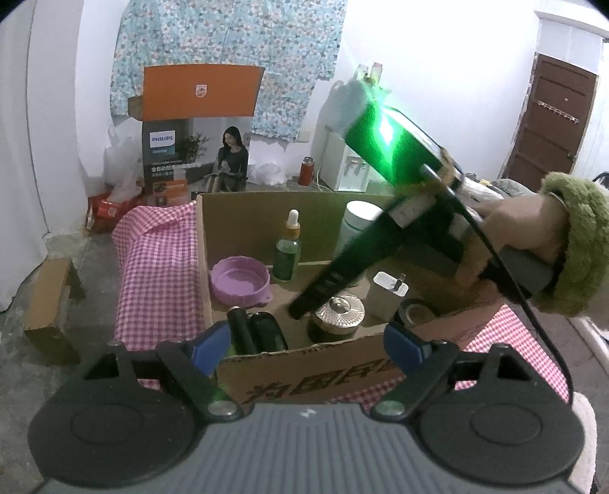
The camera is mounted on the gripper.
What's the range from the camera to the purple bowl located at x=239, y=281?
34.8cm.
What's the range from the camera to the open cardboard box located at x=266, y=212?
34.4cm.
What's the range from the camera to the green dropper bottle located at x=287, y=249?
34.5cm.
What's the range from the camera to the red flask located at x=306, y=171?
175.8cm.
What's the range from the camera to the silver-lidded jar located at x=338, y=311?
29.0cm.
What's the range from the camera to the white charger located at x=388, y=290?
32.4cm.
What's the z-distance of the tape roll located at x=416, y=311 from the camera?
34.8cm.
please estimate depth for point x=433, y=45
149.9cm.
